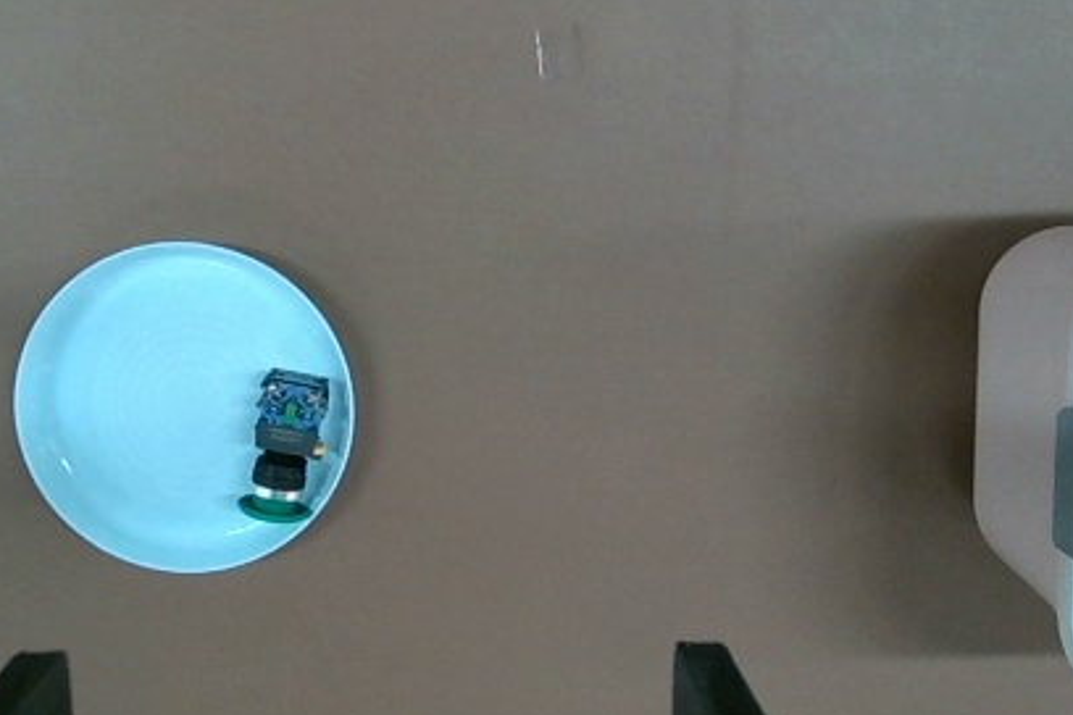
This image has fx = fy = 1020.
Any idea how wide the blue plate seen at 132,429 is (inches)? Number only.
7.3
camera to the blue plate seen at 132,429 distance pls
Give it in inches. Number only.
22.4
